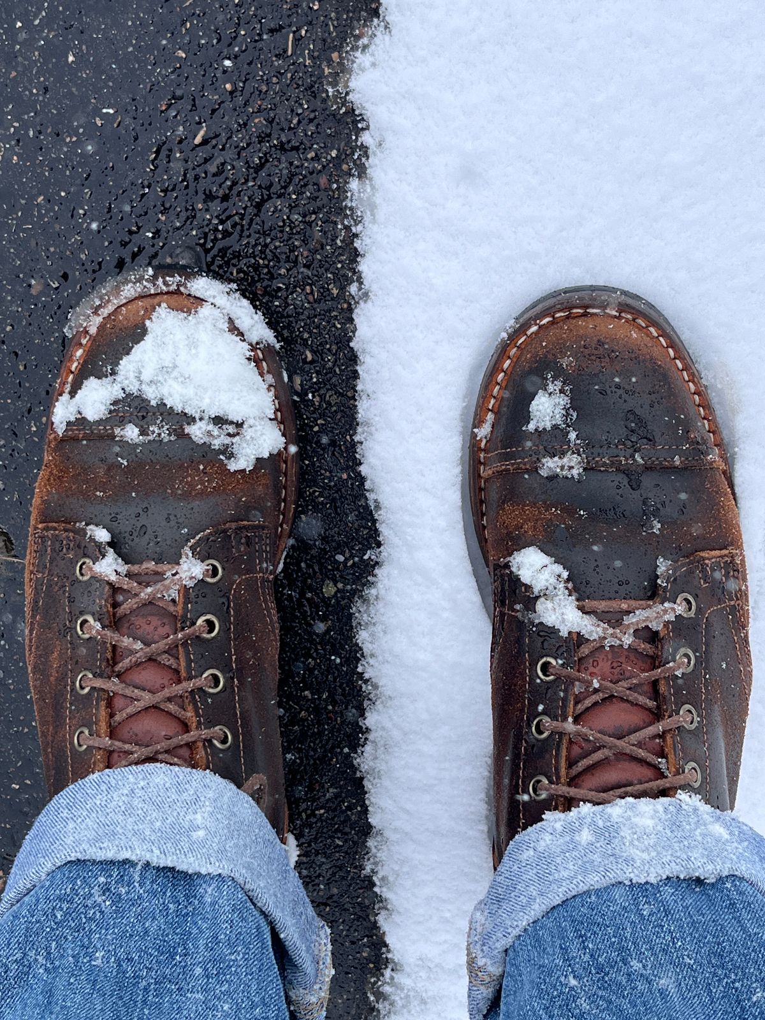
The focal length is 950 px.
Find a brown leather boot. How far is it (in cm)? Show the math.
Position in the image: (608, 565)
Endpoints: (588, 288), (620, 794)
Apparent size = sqrt((620 - 588)**2 + (794 - 288)**2) = 507 px
Real size ~ 20.2 cm
Distance = focal length * real size / apparent size = 950 * 20.2 / 507 = 37.9 cm
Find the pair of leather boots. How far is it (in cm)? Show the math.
Position in the image: (537, 540)
Endpoints: (32, 551), (741, 571)
Apparent size = sqrt((741 - 32)**2 + (571 - 551)**2) = 709 px
Real size ~ 28.2 cm
Distance = focal length * real size / apparent size = 950 * 28.2 / 709 = 37.8 cm
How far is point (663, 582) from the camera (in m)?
0.37
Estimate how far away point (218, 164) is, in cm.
38.9
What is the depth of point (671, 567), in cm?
37.6
